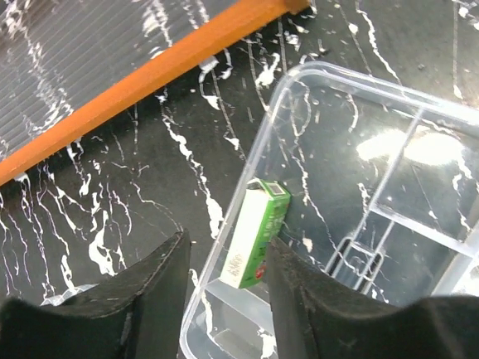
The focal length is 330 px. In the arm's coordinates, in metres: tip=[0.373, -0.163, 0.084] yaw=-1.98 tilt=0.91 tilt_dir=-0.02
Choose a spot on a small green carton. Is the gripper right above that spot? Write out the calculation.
Small green carton: at (266, 201)
Where the gripper would land: (255, 232)
Gap right in the image ≈ 0.006 m
Gap up in the image ≈ 0.018 m
Image right, in the arm's axes = (cos(yaw), sin(yaw)) = (cos(-1.98), sin(-1.98)) = (-0.398, -0.917)
Image up, in the arm's axes = (-sin(yaw), cos(yaw)) = (0.917, -0.398)
Move = gap right · image right + gap up · image up = 0.006 · (-0.398, -0.917) + 0.018 · (0.917, -0.398) = (0.014, -0.013) m
Goal = tip + move = (0.373, -0.163) + (0.014, -0.013) = (0.387, -0.176) m
Distance to move = √(0.014² + (-0.013)²) = 0.019 m
Lined up (within 0.02 m)? 0.019 < 0.02, so yes
